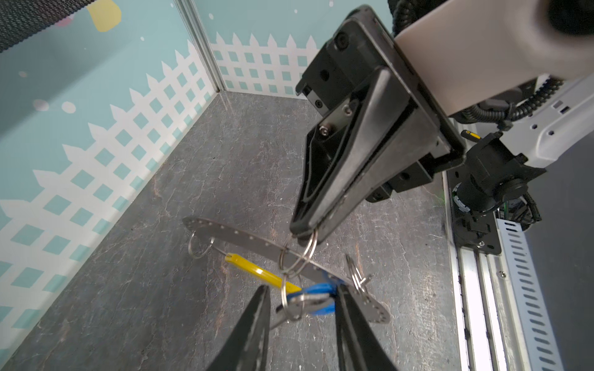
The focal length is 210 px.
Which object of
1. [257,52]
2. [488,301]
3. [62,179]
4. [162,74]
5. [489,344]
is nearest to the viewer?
[489,344]

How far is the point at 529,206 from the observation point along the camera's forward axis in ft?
1.313

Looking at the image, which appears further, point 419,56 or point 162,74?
point 162,74

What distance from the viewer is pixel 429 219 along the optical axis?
0.417 m

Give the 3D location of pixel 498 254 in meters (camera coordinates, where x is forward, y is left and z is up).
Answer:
(0.364, -0.347, -0.124)

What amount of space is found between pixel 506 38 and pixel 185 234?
521 millimetres

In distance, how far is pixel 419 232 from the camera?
406 millimetres

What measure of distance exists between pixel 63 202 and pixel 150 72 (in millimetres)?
340

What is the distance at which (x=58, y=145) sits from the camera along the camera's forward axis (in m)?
0.402

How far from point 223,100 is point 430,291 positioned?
0.743 metres

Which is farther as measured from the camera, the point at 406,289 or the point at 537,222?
the point at 537,222

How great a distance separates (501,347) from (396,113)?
41.4 centimetres

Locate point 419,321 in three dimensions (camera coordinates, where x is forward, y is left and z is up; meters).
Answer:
(0.328, -0.187, -0.211)

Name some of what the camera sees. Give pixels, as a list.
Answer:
- blue-tagged key (316, 300)
- small split ring (308, 248)
- perforated silver band (245, 238)

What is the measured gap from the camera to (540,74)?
7.7 cm

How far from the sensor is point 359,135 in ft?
0.296

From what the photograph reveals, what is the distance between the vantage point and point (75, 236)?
45.0 cm

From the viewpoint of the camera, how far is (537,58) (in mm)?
75
